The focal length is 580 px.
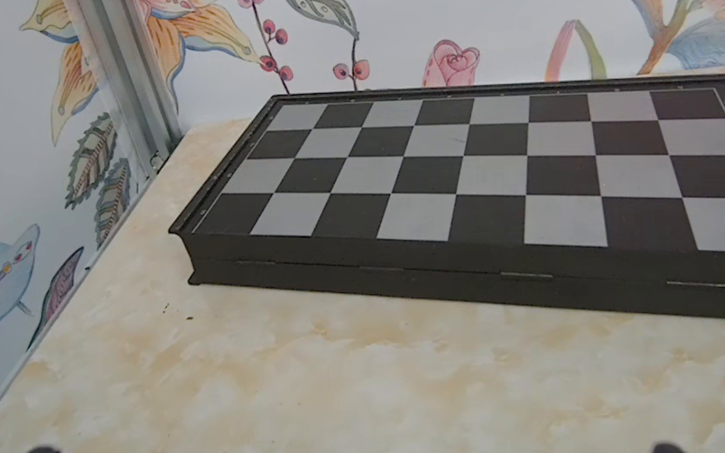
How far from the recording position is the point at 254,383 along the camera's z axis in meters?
0.288

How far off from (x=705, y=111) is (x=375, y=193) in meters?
0.192

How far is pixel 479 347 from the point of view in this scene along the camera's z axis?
11.09 inches

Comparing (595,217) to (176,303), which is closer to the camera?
(595,217)

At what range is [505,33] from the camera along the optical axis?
46.8 cm

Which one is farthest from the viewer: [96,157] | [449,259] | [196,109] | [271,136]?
[196,109]

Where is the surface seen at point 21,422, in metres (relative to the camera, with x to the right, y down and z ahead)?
(-0.166, 0.087, 0.296)

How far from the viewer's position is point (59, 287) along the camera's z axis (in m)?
0.438

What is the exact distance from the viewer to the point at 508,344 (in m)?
0.280

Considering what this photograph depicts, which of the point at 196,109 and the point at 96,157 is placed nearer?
the point at 96,157

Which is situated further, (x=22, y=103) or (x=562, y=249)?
(x=22, y=103)

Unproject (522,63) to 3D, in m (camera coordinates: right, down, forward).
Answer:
(0.135, -0.130, 0.483)

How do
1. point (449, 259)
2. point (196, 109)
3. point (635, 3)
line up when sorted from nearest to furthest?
point (449, 259)
point (635, 3)
point (196, 109)

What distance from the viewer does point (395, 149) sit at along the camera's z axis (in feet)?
1.162

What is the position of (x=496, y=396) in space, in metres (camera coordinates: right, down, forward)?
(0.057, 0.066, 0.260)

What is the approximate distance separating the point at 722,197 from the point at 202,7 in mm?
406

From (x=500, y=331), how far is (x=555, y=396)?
40 millimetres

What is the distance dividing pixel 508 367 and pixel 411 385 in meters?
0.044

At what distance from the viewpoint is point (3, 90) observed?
0.387 metres

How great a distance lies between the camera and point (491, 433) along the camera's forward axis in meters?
0.248

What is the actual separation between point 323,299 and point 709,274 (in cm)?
18.4

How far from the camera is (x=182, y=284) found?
353 millimetres

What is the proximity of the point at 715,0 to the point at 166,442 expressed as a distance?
1.538 feet
